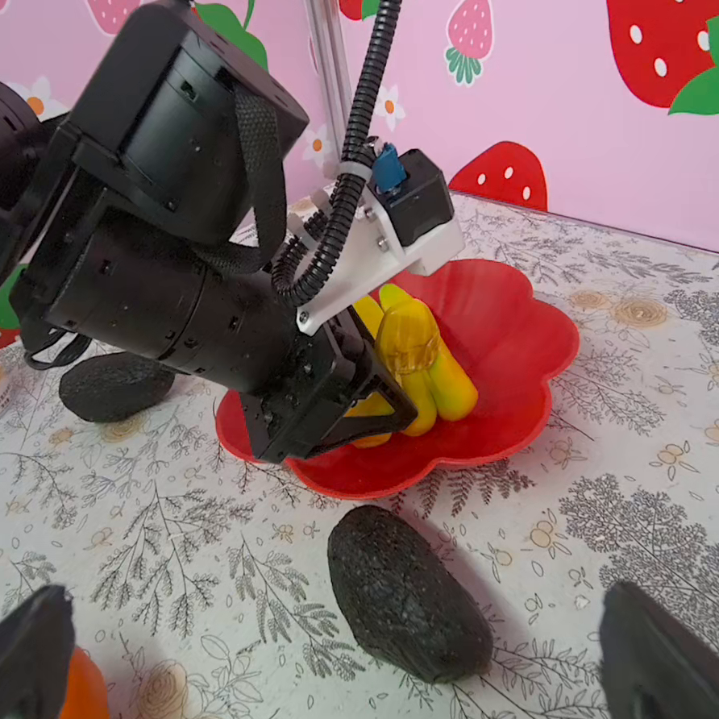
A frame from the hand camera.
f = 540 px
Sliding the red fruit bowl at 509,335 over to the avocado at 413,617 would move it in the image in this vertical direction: down.
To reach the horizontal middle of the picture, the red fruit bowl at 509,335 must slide left.
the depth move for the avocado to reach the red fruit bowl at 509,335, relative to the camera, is farther
